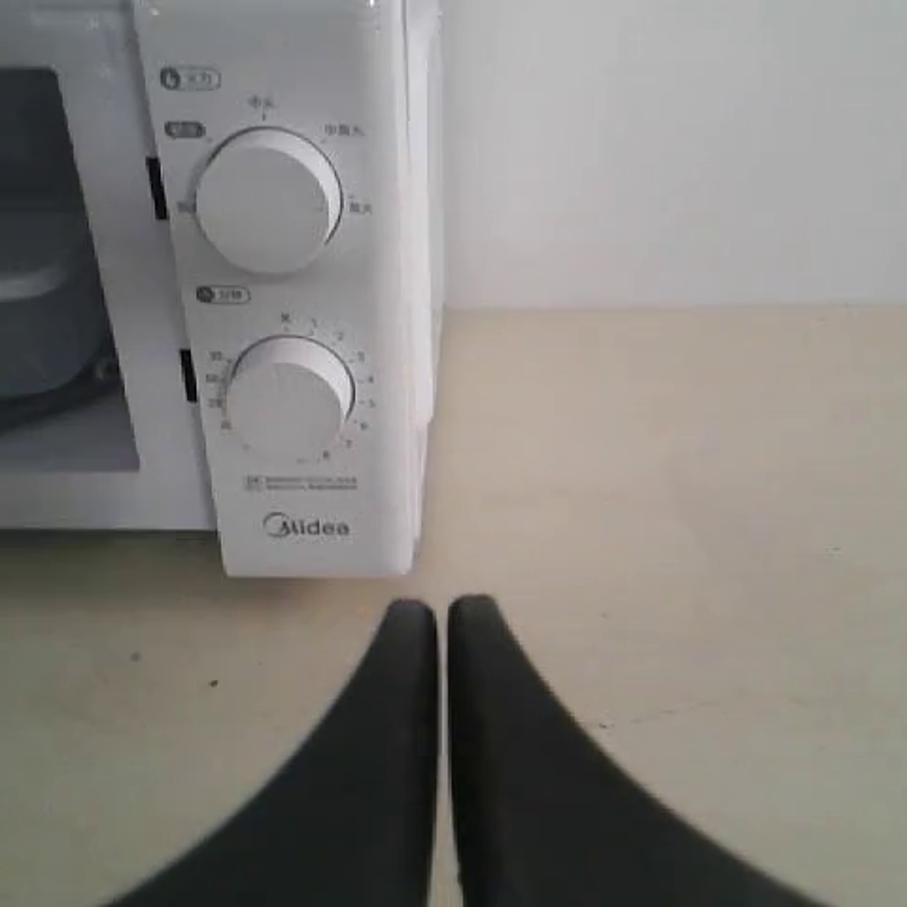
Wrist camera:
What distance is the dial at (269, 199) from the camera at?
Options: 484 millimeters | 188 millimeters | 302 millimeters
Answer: 302 millimeters
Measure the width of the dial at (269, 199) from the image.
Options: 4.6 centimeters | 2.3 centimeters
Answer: 4.6 centimeters
